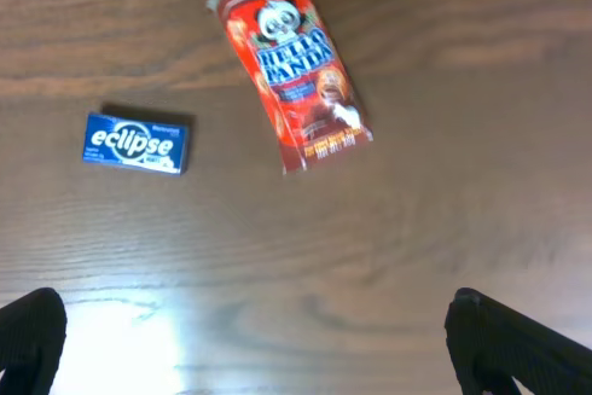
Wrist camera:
Query: If you removed whichever of the blue Eclipse gum pack at <127, 143> or the red biscuit pack at <263, 9> is further right in the image, which would remain?
Result: The blue Eclipse gum pack
Query: In the camera's image, would moving the red biscuit pack at <263, 9> straight to the left head it toward the blue Eclipse gum pack at <127, 143>?
Result: Yes
